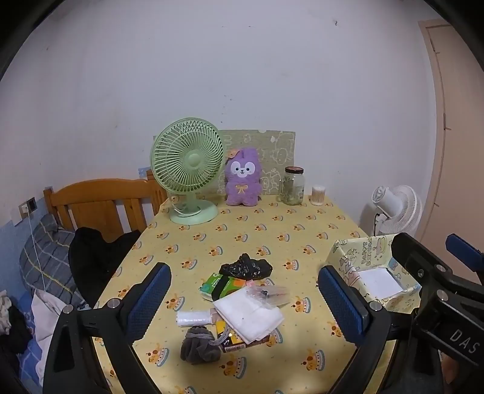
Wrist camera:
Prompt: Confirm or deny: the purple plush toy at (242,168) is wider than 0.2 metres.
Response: no

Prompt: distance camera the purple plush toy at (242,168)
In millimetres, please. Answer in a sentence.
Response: The distance between the lens and the purple plush toy at (242,168) is 672 millimetres.

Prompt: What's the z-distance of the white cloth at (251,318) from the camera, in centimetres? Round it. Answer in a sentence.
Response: The white cloth at (251,318) lies at roughly 23 centimetres from the camera.

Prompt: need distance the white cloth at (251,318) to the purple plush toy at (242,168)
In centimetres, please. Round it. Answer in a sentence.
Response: A straight line from the white cloth at (251,318) to the purple plush toy at (242,168) would be 54 centimetres long.

